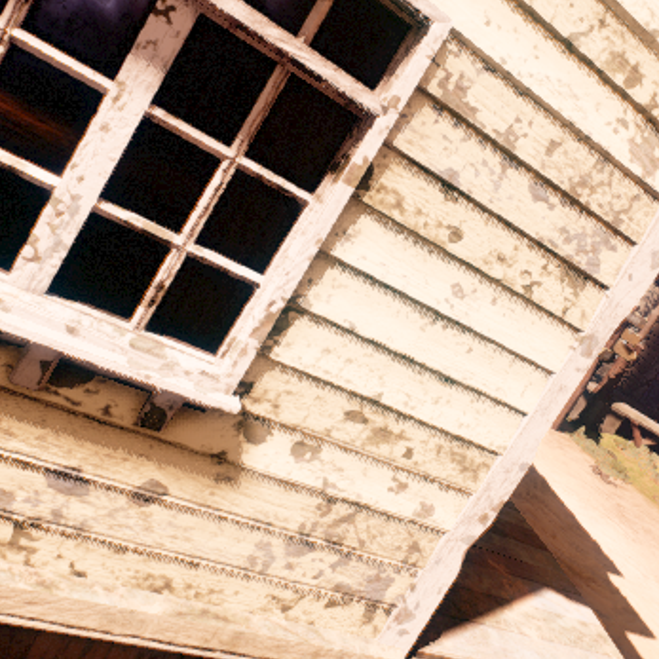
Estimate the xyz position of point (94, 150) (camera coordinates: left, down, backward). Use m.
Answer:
(0.68, -0.54, -1.91)

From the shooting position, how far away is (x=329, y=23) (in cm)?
199

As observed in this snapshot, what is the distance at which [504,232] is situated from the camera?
222 cm

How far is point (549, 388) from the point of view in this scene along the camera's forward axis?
8.26ft

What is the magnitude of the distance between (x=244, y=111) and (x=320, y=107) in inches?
386

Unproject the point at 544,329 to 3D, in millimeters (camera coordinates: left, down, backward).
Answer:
(-897, -3, -2423)

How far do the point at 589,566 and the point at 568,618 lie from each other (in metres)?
4.26

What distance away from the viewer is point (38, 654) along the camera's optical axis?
268 cm

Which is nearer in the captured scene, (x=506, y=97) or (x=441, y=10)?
(x=441, y=10)

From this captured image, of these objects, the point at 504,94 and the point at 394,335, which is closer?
the point at 504,94

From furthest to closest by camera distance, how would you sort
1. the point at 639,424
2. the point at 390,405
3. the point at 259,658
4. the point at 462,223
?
the point at 639,424
the point at 259,658
the point at 390,405
the point at 462,223

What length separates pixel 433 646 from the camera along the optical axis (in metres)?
3.11

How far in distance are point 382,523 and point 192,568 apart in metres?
0.75

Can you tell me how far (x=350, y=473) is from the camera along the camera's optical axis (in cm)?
251

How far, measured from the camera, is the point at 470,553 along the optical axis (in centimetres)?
410

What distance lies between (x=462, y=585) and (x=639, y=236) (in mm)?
2405

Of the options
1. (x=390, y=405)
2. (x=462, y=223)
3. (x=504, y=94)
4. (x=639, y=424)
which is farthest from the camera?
(x=639, y=424)

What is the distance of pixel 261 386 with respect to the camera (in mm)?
2277

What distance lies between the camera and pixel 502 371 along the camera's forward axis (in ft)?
8.08

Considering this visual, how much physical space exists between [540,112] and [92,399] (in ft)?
6.00

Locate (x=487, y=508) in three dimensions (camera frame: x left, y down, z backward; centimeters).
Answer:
(-71, 78, -270)

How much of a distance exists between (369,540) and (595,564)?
21.4 ft

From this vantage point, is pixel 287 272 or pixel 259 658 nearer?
pixel 287 272
